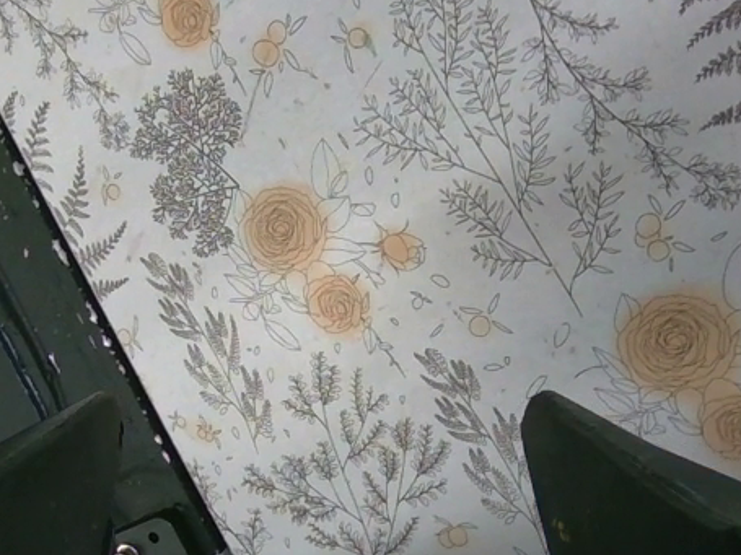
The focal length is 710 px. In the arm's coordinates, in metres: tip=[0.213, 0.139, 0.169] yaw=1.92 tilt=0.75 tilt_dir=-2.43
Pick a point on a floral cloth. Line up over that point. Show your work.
Floral cloth: pixel (411, 246)
Where the gripper would land: (447, 294)
Gap right in the image ~ -0.016 m
Gap up in the image ~ 0.021 m
Image right, in the arm's axes = (cos(yaw), sin(yaw)) = (cos(1.92), sin(1.92)) = (-0.342, 0.940)
Image up, in the arm's axes = (-sin(yaw), cos(yaw)) = (-0.940, -0.342)
Move = gap right * image right + gap up * image up = -0.016 * (-0.342, 0.940) + 0.021 * (-0.940, -0.342) = (-0.014, -0.022) m
New position = tip + move = (0.213, 0.139) + (-0.014, -0.022) = (0.199, 0.117) m
Length of the move = sqrt((-0.014)**2 + (-0.022)**2) = 0.026 m
Lined up before moving (within 0.02 m)? 0.026 >= 0.02, so no
